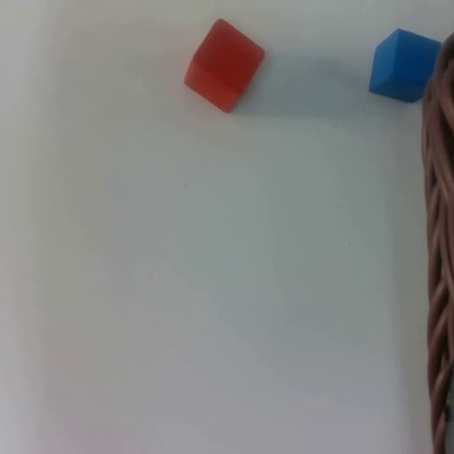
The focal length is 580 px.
Can you estimate how far the small red block at pixel x=224, y=64 is from the small blue cube at pixel x=404, y=64?
A: 3 cm
B: 6 cm
C: 2 cm
D: 10 cm

D

Determine whether the small red block at pixel x=224, y=64 is wider than 2 cm.
A: Yes
B: No

A

depth of the small blue cube at pixel x=404, y=64
A: 3 cm
B: 33 cm
C: 15 cm
D: 7 cm

B

